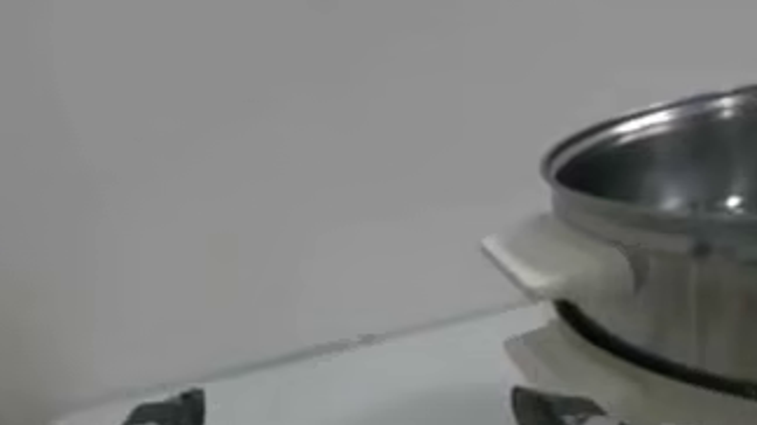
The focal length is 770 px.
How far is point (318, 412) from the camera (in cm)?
66.0
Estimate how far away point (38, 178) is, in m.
0.701
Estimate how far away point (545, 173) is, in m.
0.393
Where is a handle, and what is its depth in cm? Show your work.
Location: (550, 258)
Edge pixels: (493, 262), (618, 250)
Apparent size = sqrt((618 - 493)^2 + (262 - 250)^2) = 126 px
Physical size ≈ 5.8 cm
Distance from the camera = focal length * physical size / apparent size = 770 * 5.8 / 126 = 35.4 cm
